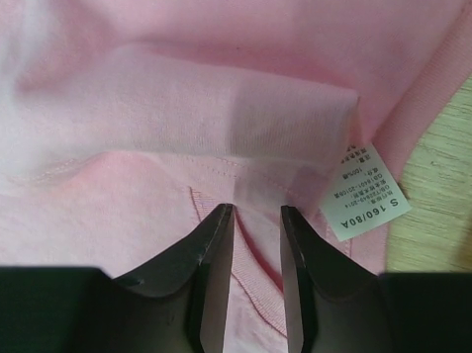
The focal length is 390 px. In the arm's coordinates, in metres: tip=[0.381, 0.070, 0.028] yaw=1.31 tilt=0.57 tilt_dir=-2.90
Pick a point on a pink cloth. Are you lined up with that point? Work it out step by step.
Pink cloth: at (138, 80)
Spot straight below the gripper: (262, 201)
Error right in the picture ≈ -0.029 m
Error up in the picture ≈ 0.052 m
Picture right, in the arm's axes = (cos(yaw), sin(yaw)) = (cos(1.31), sin(1.31)) = (0.258, 0.966)
Picture up, in the arm's axes = (-sin(yaw), cos(yaw)) = (-0.966, 0.258)
Move = error right × picture right + error up × picture up = -0.029 × (0.258, 0.966) + 0.052 × (-0.966, 0.258) = (-0.058, -0.015) m
Target = tip + move = (0.381, 0.070) + (-0.058, -0.015) = (0.323, 0.055) m
Distance to move = √((-0.058)² + (-0.015)²) = 0.060 m
Lined up (within 0.02 m)? 0.060 ≥ 0.02, so no
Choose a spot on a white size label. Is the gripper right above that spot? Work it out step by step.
White size label: at (364, 199)
Spot straight below the gripper: (262, 201)
Error right in the picture ≈ 0.041 m
Error up in the picture ≈ 0.007 m
Picture right, in the arm's axes = (cos(yaw), sin(yaw)) = (cos(1.31), sin(1.31)) = (0.258, 0.966)
Picture up, in the arm's axes = (-sin(yaw), cos(yaw)) = (-0.966, 0.258)
Move = error right × picture right + error up × picture up = 0.041 × (0.258, 0.966) + 0.007 × (-0.966, 0.258) = (0.004, 0.041) m
Target = tip + move = (0.381, 0.070) + (0.004, 0.041) = (0.385, 0.111) m
Distance to move = √(0.004² + 0.041²) = 0.041 m
Lined up (within 0.02 m)? 0.041 ≥ 0.02, so no
